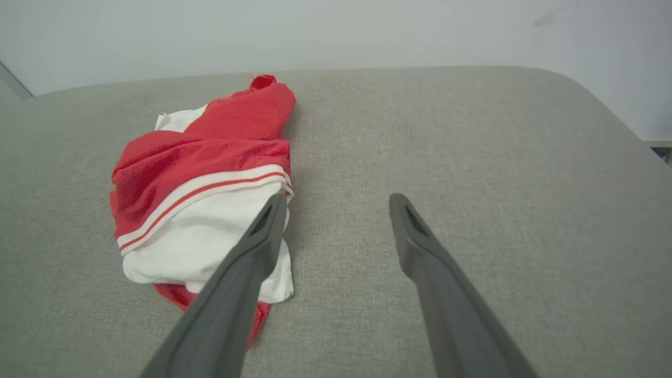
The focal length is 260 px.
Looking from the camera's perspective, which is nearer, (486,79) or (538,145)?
(538,145)

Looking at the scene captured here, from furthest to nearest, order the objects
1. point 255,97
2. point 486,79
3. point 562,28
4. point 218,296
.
point 562,28 > point 486,79 > point 255,97 > point 218,296

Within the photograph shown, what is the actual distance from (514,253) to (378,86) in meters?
0.274

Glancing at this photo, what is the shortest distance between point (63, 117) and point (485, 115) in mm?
630

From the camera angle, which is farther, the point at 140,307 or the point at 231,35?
the point at 231,35

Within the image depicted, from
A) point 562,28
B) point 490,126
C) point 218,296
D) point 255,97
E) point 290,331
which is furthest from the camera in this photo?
point 562,28

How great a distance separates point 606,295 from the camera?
172 millimetres

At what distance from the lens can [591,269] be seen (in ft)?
0.600

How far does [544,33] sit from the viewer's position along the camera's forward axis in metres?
0.512

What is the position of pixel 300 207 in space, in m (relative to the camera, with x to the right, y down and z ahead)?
(-0.031, 0.020, 0.230)

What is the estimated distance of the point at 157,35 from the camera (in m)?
0.589

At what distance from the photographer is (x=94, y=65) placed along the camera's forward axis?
25.89 inches

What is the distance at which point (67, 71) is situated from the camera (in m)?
0.676

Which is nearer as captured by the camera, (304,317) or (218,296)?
(218,296)

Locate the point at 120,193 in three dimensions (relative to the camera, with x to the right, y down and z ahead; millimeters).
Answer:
(-157, 6, 183)

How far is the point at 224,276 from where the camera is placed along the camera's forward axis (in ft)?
0.231

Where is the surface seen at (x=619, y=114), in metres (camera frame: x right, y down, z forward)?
(0.730, -0.182, 0.615)

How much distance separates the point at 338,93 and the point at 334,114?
0.056m

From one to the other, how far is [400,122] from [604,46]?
0.591m

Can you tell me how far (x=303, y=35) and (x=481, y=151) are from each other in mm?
478

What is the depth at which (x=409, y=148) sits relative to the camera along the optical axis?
0.271 meters

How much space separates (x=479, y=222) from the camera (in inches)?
8.35

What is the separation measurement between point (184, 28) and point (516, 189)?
28.15 inches
